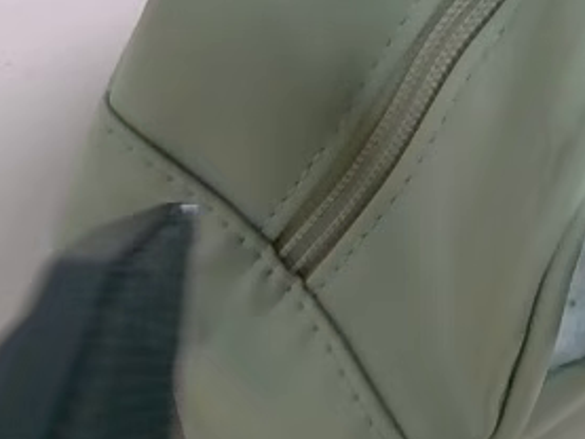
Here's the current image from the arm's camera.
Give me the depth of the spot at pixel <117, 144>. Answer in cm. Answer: 14.0 cm
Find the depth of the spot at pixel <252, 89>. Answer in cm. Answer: 12.2 cm
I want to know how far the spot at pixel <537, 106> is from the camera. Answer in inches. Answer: 4.0 in
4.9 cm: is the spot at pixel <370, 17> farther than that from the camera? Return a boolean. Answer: true
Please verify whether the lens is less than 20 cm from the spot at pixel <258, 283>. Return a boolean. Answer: true
